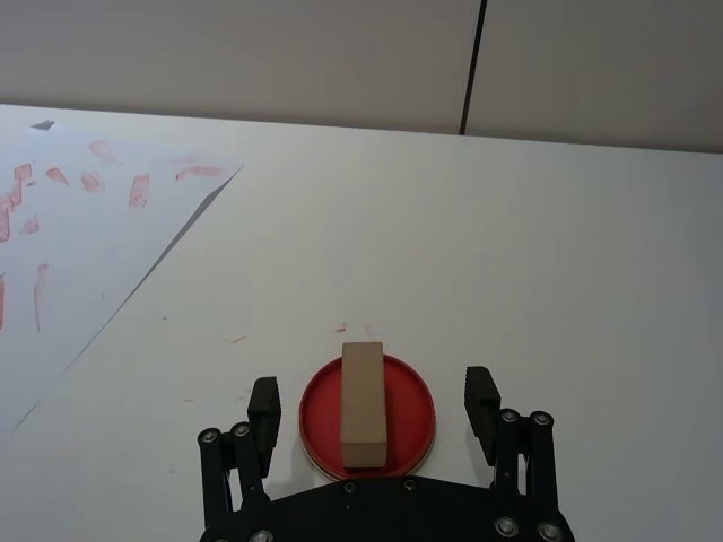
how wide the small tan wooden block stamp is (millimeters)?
18 mm
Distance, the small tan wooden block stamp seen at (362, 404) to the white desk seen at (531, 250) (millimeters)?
170 mm
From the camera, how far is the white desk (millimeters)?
291 mm
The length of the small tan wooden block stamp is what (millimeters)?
53 mm
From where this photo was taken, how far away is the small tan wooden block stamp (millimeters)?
182 mm
